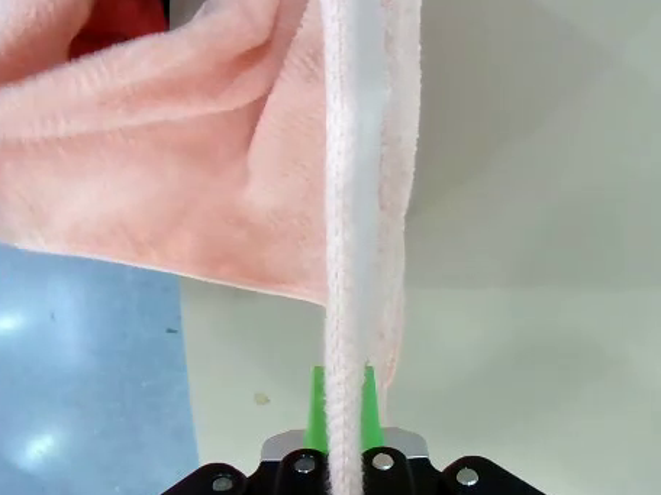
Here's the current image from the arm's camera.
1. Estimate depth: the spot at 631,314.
1.4 feet.
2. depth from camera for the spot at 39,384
6.9 feet.
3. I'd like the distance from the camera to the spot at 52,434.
7.1 feet.
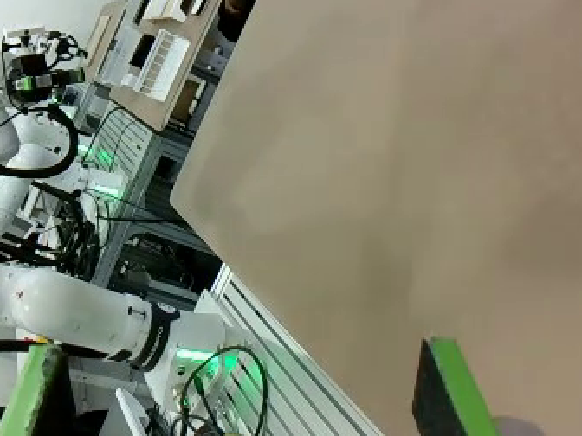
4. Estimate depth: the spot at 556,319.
1.4 feet.
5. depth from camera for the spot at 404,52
2.3 feet.
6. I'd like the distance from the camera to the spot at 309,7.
3.2 feet.
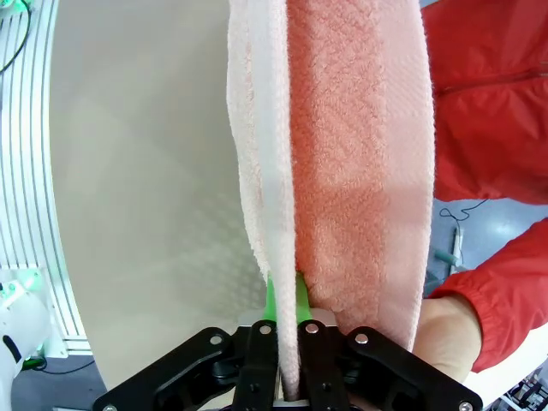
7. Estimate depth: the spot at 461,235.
5.8 feet.
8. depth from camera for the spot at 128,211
1.5 feet.
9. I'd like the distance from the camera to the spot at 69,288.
1.9 feet.
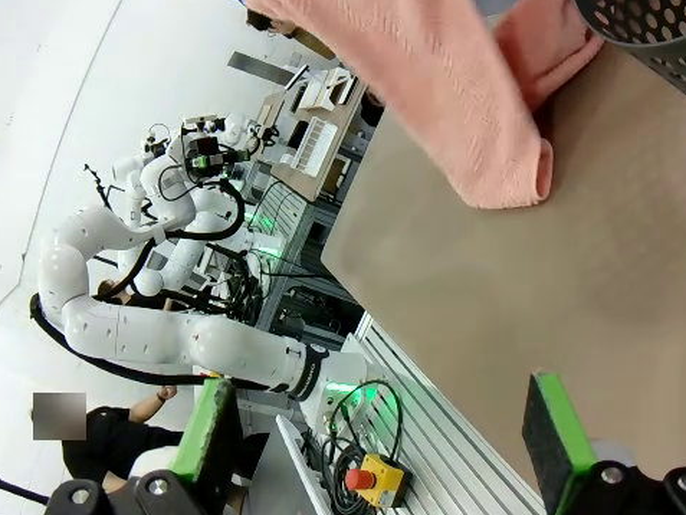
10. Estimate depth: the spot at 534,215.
2.0 feet.
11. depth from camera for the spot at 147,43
11.5 feet.
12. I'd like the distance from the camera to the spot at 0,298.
12.8 feet.
